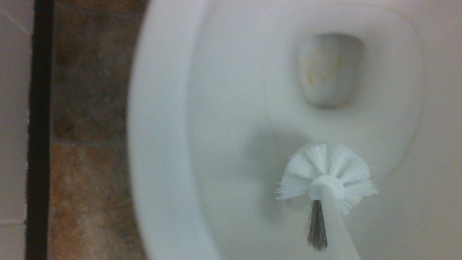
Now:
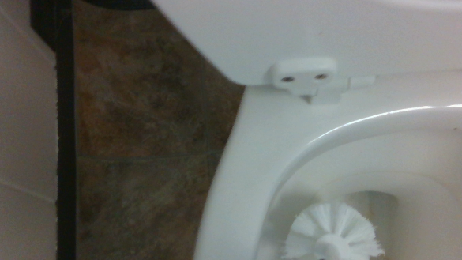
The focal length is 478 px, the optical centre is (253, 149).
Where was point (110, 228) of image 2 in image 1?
[86, 77]
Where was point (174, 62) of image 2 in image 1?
out of view
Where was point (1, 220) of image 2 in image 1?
out of view
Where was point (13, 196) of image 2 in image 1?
out of view
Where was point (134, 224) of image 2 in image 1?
[110, 74]
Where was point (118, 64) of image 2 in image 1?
out of view
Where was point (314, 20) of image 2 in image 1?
out of view
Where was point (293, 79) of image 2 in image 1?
out of view
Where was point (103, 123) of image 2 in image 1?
out of view
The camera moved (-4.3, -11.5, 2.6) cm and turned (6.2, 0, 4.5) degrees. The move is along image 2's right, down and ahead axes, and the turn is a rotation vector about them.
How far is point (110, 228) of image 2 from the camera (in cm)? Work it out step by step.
Match in image 1: (86, 77)
Lens distortion: small
Without the rotation = (86, 77) rotated by (-6.2, 0, -4.5) degrees = (84, 142)
Shift in y = 142 - 228 = -86 px
Pixels from centre = 142 - 149 = -7 px
Depth = (focal length × move down - pixels from centre × move ahead) / shift = (478 × (-11.5) - (-7) × 2.6) / (-86) = (-5497 - (-18.2)) / (-86) = -5478.8 / (-86) = 63.7 cm
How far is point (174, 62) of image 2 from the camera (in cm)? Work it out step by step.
Match in image 1: out of view, so can't triangulate
Depth ≈ 71.2 cm
